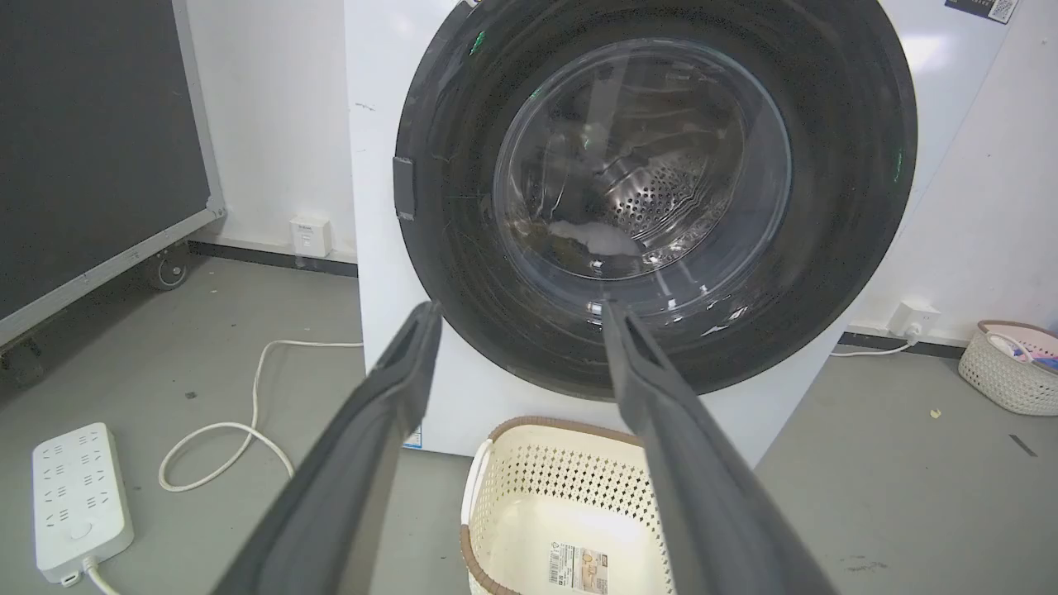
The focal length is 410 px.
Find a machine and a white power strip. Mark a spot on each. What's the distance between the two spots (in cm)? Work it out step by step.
Machine: at (666, 155), depth ≈ 43.8 cm
White power strip: at (83, 523), depth ≈ 49.3 cm
Gap across the image ≈ 86.8 cm
Depth gap = 49.3 - 43.8 = 5.5 cm
Straight-line distance = sqrt(gap across the image^2 + depth gap^2) = sqrt(86.8^2 + 5.5^2) = 87.0 cm
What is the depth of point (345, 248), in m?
1.12
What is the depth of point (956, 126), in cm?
37.3
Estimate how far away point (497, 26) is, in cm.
33.7
